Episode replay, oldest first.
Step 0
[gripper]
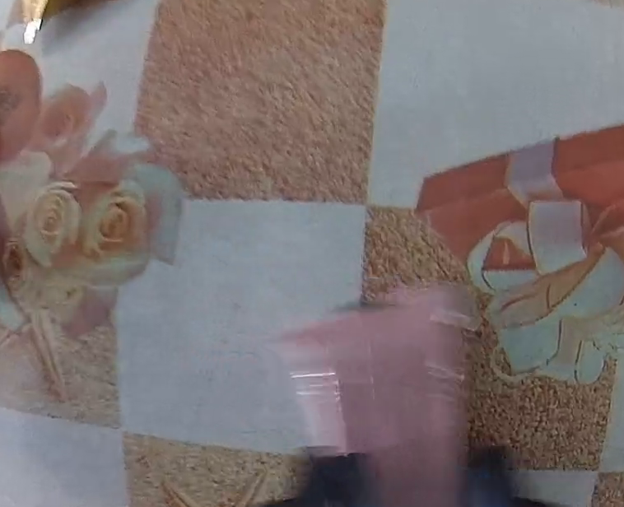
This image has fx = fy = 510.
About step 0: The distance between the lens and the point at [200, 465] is 13.5 centimetres.
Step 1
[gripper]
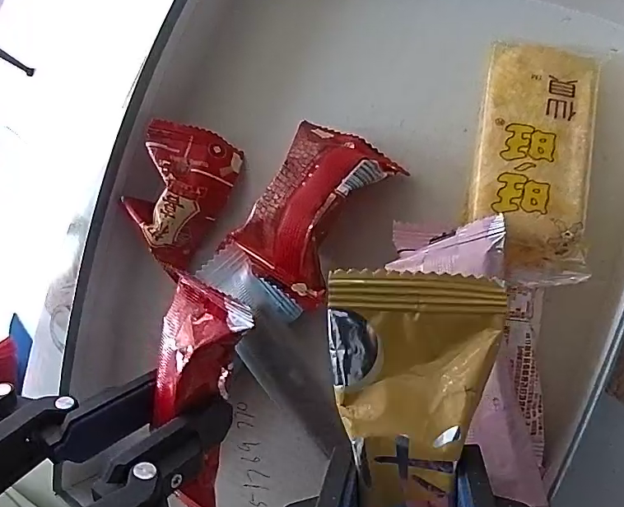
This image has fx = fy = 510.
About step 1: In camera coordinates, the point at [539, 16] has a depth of 17.0 centimetres.
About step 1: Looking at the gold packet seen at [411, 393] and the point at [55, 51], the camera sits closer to the gold packet seen at [411, 393].
